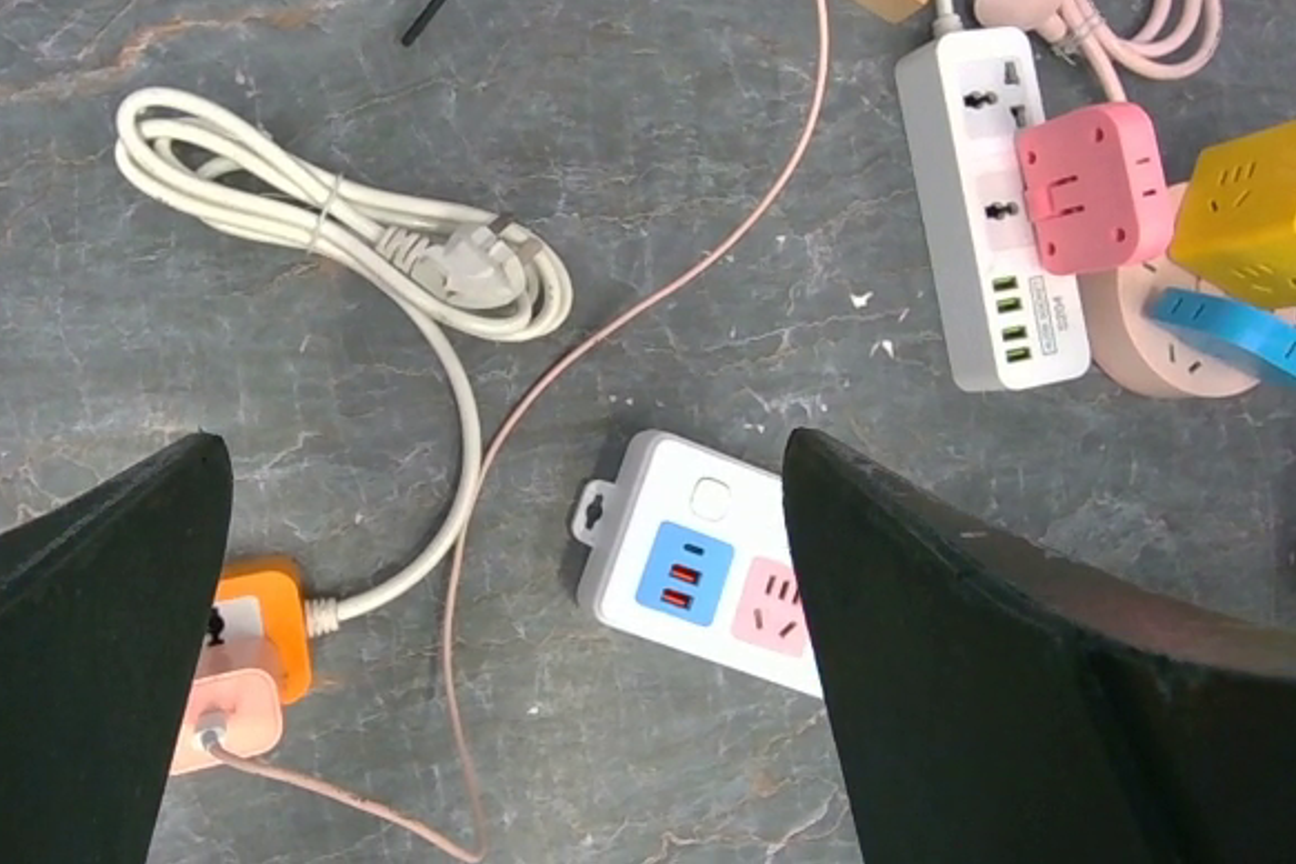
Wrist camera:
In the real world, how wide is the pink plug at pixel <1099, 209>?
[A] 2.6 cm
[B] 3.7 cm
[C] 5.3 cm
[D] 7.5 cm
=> C
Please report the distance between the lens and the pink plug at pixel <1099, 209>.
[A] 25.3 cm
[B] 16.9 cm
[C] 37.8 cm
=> C
